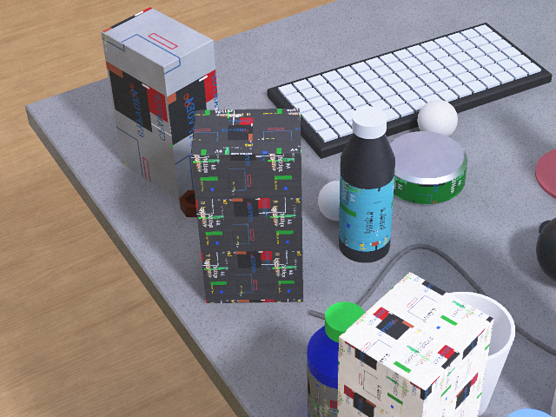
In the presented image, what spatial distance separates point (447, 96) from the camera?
3.752 feet

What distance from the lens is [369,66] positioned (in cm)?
119.7

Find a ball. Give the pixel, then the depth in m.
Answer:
(438, 117), 1.083 m

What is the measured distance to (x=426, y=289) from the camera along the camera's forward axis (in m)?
0.677

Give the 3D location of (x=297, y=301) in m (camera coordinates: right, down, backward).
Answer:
(0.018, 0.085, -0.936)

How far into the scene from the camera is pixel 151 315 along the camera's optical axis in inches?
74.52

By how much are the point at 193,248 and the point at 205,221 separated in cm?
12.8

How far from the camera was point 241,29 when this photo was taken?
263.3cm

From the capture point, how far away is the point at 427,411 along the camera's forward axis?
636mm

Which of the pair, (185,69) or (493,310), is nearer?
(493,310)

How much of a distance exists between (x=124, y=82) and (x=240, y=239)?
225mm

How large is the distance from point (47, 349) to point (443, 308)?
4.255 feet

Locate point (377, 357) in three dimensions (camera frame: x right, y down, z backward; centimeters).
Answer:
(6.1, 9.2, -63.5)

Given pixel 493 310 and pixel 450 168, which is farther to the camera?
pixel 450 168

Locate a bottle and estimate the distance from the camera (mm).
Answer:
(367,188), 913 mm

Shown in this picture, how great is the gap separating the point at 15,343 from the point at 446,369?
53.44 inches

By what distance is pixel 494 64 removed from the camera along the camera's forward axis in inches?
46.82

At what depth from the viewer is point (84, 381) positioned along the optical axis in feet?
5.839
